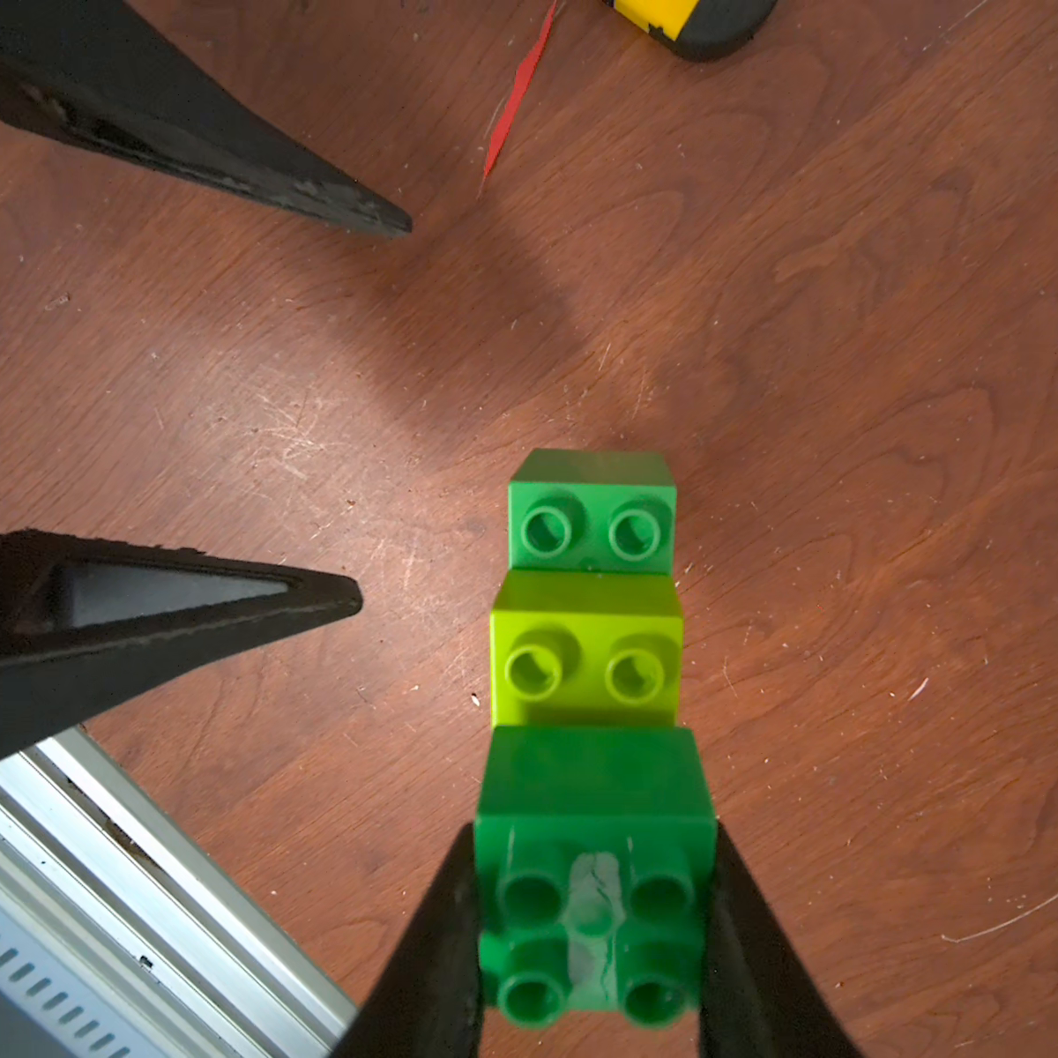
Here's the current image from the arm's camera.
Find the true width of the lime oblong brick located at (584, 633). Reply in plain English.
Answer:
31 millimeters
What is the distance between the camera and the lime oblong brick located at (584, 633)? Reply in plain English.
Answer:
It's about 96 millimeters away.
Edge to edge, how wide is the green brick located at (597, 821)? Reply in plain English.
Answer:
I'd put it at 32 millimeters.
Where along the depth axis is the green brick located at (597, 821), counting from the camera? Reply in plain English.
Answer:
81 millimeters, roughly.
